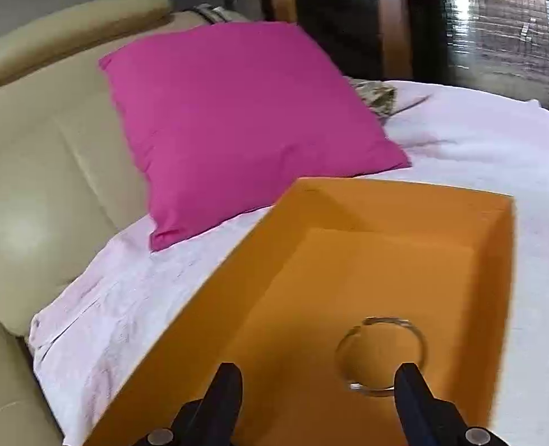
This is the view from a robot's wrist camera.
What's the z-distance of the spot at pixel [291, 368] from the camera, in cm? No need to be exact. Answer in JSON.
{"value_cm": 22}
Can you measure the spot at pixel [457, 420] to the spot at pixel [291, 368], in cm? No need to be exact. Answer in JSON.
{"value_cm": 16}
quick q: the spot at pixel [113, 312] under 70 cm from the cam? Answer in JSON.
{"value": true}
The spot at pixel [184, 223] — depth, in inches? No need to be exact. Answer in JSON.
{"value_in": 16}
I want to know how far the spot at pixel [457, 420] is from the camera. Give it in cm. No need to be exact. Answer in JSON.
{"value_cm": 7}
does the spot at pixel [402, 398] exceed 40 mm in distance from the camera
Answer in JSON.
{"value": true}
